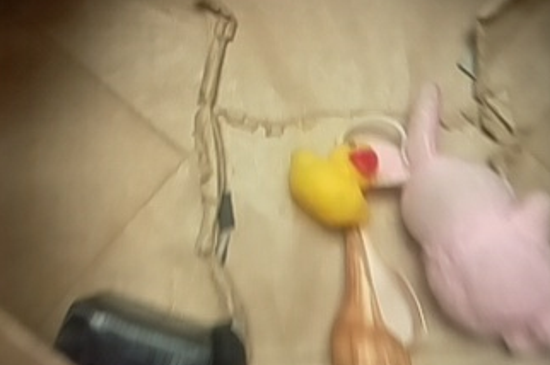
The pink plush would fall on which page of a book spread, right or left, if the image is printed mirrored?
left

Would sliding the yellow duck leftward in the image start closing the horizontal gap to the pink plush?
no

